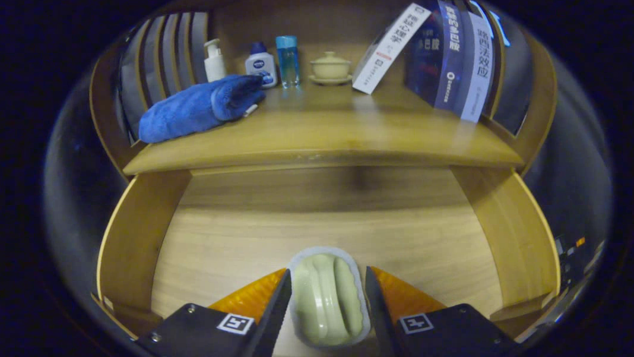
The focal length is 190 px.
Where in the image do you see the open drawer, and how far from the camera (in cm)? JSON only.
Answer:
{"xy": [328, 232], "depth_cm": 22.6}

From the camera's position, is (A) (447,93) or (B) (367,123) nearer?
(B) (367,123)

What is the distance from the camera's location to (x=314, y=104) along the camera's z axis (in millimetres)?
247

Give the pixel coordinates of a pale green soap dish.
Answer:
[328, 300]

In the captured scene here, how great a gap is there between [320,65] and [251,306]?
1.276 ft

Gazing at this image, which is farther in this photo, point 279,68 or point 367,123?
point 279,68

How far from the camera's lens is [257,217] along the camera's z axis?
250 millimetres

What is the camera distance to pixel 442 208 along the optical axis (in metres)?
0.240

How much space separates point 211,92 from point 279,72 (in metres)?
0.240

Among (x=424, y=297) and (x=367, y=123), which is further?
(x=367, y=123)

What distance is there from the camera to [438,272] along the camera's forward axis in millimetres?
168

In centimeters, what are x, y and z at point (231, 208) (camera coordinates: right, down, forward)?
(-12.6, 4.8, 26.5)

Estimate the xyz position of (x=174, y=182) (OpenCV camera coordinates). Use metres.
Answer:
(-0.249, 0.000, 0.273)

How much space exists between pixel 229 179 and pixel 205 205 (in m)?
0.067

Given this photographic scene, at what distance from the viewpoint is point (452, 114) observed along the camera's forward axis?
0.234m

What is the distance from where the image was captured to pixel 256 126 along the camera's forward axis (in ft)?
0.660

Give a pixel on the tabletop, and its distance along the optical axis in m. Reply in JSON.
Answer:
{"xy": [328, 135], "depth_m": 0.174}

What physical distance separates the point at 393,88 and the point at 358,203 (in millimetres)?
286

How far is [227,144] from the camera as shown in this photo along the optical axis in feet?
0.576

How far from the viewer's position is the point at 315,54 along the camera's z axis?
0.357m
